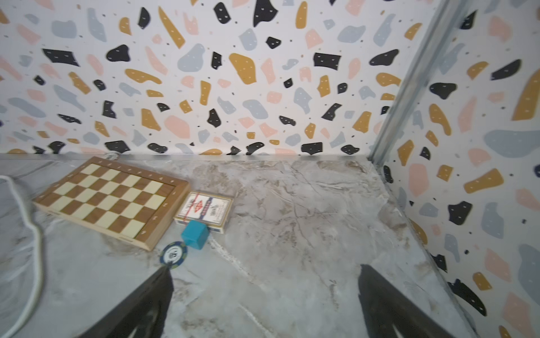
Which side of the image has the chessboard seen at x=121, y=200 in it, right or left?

Left.

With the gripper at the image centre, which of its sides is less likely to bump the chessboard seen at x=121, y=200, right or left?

Right.

